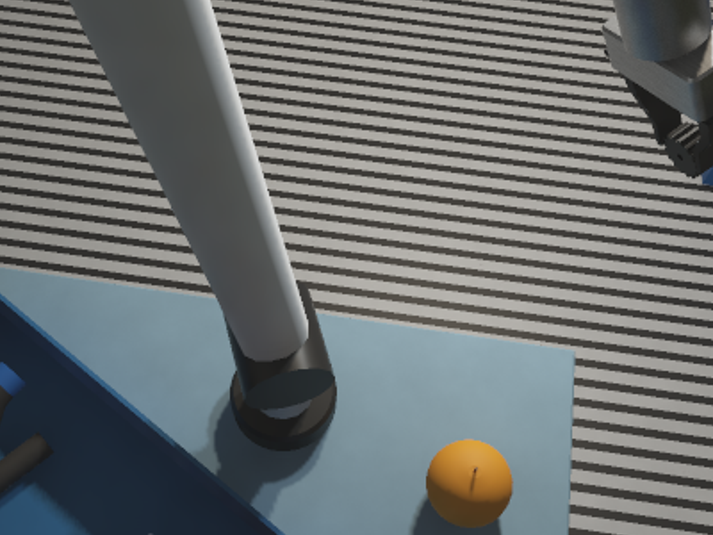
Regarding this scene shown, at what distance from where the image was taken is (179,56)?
41.6 centimetres

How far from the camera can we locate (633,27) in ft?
1.905

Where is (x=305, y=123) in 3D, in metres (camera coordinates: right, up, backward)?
(-0.120, 0.337, -2.141)

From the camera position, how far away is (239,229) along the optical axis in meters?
0.551

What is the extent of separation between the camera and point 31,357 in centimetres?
91.0

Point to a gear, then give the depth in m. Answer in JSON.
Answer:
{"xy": [683, 148], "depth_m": 0.671}

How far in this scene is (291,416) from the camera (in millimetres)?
851

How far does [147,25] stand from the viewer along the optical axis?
393mm

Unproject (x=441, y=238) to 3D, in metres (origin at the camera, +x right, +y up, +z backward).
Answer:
(0.186, 0.064, -1.997)

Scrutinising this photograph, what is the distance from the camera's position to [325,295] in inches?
75.56

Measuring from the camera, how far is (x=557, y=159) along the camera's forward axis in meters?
2.111
